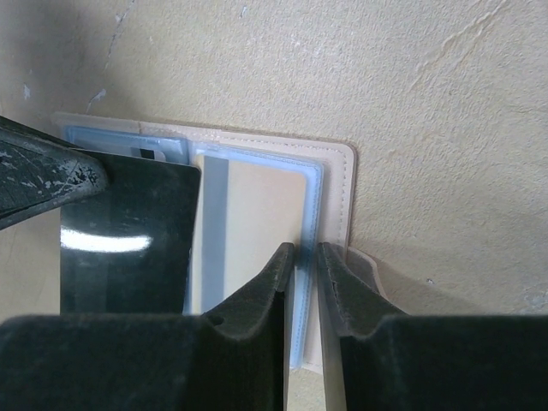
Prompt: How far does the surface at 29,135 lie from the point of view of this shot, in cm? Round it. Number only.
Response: 14

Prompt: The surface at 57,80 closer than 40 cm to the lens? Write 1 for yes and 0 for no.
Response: 1

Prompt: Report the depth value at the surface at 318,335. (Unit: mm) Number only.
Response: 163

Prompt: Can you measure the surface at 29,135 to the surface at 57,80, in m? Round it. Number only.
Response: 0.07

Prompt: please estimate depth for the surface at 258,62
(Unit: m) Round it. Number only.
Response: 0.15

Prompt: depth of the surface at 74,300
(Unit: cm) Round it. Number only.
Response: 18

